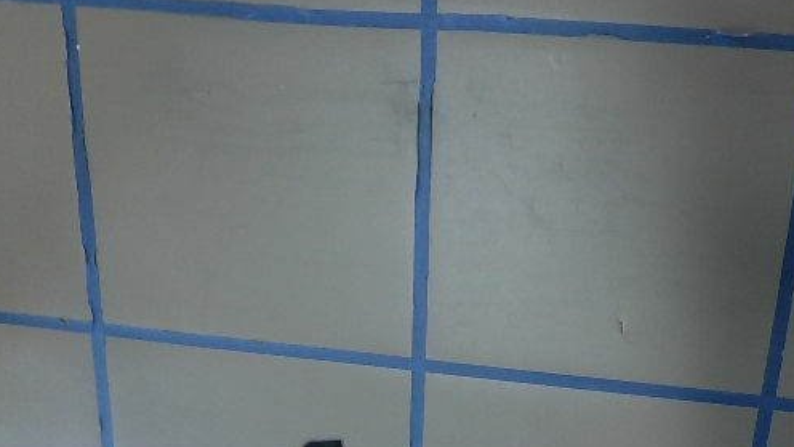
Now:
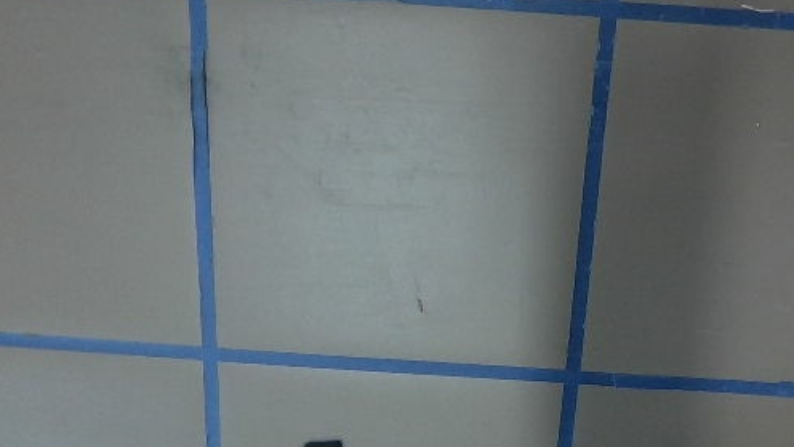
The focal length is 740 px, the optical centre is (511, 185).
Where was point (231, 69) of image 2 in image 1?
[456, 101]
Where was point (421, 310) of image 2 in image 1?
[621, 331]
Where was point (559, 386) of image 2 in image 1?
[753, 411]
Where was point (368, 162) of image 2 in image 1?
[579, 190]
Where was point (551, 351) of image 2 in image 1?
[748, 376]
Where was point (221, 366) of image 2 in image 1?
[428, 376]
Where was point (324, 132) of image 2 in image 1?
[538, 160]
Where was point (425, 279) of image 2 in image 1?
[626, 302]
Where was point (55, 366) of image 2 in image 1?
[277, 370]
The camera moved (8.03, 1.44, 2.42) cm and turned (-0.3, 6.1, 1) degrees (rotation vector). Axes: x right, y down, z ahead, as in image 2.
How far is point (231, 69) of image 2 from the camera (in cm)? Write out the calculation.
Match in image 1: (456, 101)
Lens distortion: small
Corrected for the turn = (456, 101) rotated by (0.3, -6.1, -1) degrees = (374, 98)
Disparity in x = 374 - 231 = 143 px
Pixels from centre = 374 - 511 = -137 px
Depth = (focal length * move right - pixels from centre * move ahead) / disparity = (740 * 8.03 - (-137) * 2.42) / 143 = (5942.2 - (-331.54)) / 143 = 6273.74 / 143 = 43.9 cm
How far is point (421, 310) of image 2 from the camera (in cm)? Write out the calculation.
Match in image 1: (621, 331)
Lens distortion: small
Corrected for the turn = (621, 331) rotated by (0.3, -6.1, -1) degrees = (544, 324)
Disparity in x = 544 - 421 = 123 px
Pixels from centre = 544 - 511 = 33 px
Depth = (focal length * move right - pixels from centre * move ahead) / disparity = (740 * 8.03 - 33 * 2.42) / 123 = (5942.2 - 79.86) / 123 = 5862.34 / 123 = 47.7 cm
